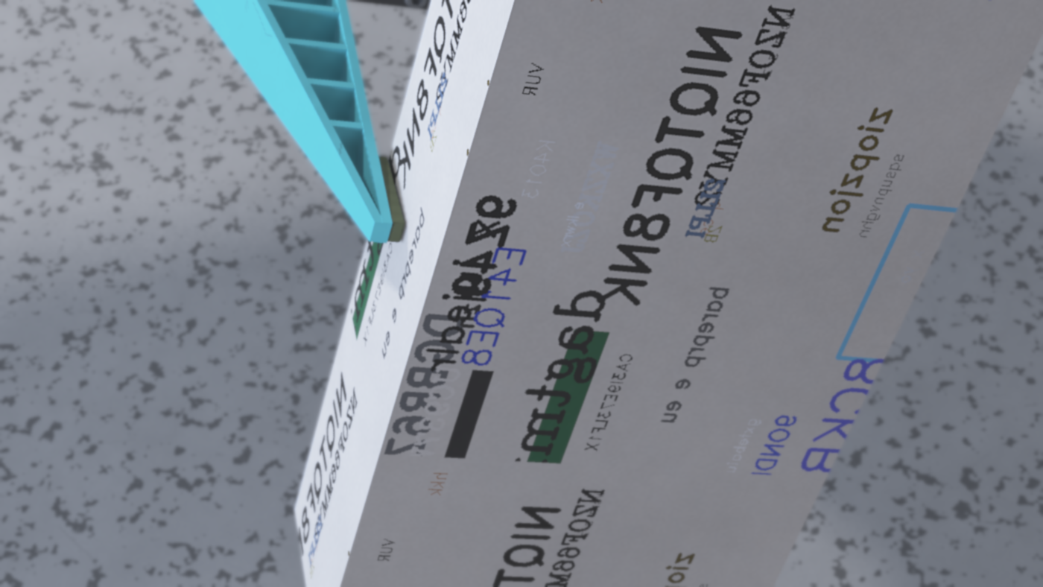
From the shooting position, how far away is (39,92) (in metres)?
0.647

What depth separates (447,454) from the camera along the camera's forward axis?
1.117 feet

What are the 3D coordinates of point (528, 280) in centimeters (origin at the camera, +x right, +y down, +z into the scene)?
(0.1, -0.2, 31.8)

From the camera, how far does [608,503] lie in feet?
1.169

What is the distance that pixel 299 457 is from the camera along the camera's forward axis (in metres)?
0.546

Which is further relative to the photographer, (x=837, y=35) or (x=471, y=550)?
(x=471, y=550)

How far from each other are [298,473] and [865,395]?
0.229 m

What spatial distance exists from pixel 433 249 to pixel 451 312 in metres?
0.012

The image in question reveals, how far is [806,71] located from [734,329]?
0.052m

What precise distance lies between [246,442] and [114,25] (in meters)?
0.188

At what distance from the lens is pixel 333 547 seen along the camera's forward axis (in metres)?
0.364

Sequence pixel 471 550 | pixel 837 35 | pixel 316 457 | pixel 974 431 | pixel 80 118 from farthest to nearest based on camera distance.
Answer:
pixel 80 118 > pixel 974 431 > pixel 316 457 > pixel 471 550 > pixel 837 35

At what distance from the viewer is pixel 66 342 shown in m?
0.574

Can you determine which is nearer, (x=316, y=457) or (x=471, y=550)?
(x=471, y=550)

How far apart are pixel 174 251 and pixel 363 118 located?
26.3 cm

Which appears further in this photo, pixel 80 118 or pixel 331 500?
pixel 80 118

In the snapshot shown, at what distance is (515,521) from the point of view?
355 millimetres

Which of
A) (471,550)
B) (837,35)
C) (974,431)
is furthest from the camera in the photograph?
(974,431)

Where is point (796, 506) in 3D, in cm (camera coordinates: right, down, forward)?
(5.1, 3.9, 36.7)

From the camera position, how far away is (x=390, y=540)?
0.351 meters

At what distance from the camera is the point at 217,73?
65.4cm

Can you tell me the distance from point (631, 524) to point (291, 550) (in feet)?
0.607

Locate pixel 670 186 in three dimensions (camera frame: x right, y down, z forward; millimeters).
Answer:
(23, -17, 312)
